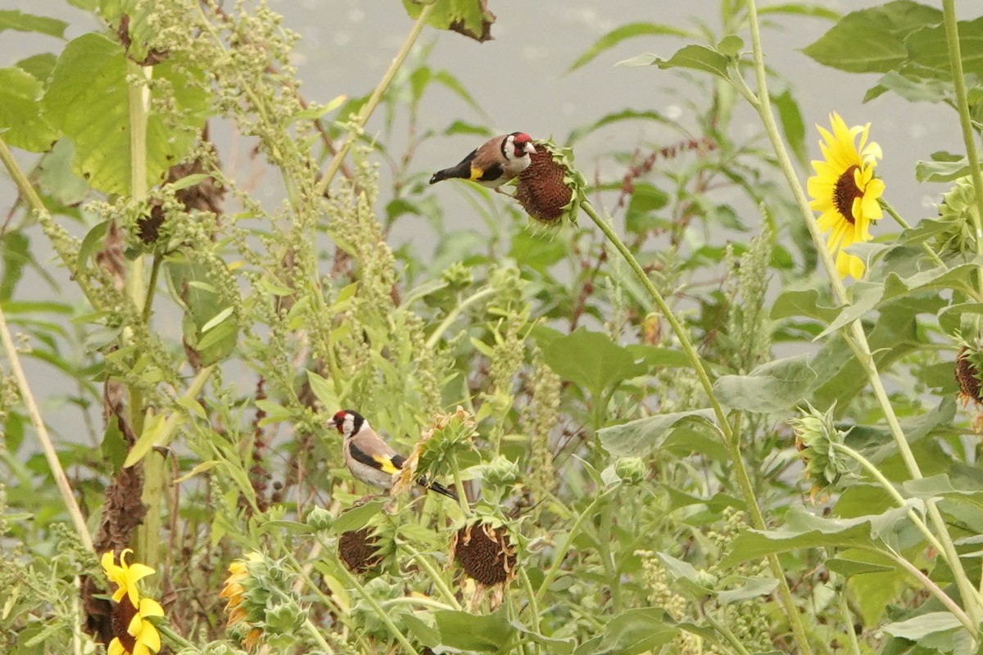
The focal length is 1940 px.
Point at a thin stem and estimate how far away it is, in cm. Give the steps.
Pixel: (567, 546)
Edges: (532, 601), (613, 486)
Span in the image = √((613 - 532)² + (601 - 486)²) = 141 px
Physical span ≈ 9.7 cm
Depth = focal length × physical span / span in the image = 1940 × 9.7 / 141 = 133.5 cm
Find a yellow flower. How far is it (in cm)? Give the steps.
Pixel: (846, 191)
Edges: (839, 115), (846, 274)
Span in the image = √((846 - 839)² + (274 - 115)²) = 159 px
Physical span ≈ 13.4 cm
Depth = focal length × physical span / span in the image = 1940 × 13.4 / 159 = 163.5 cm
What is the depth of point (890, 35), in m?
1.75
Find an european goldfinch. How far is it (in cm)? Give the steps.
Pixel: (373, 454)
Edges: (332, 419), (456, 499)
Span in the image = √((456 - 332)² + (499 - 419)²) = 148 px
Physical span ≈ 12.6 cm
Depth = focal length × physical span / span in the image = 1940 × 12.6 / 148 = 165.2 cm
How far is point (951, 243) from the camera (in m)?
1.57
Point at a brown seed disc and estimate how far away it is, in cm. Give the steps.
Pixel: (544, 187)
Edges: (541, 146), (545, 222)
Span in the image = √((545 - 541)² + (222 - 146)²) = 76 px
Physical span ≈ 5.5 cm
Depth = focal length × physical span / span in the image = 1940 × 5.5 / 76 = 140.4 cm
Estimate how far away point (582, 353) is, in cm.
177.7
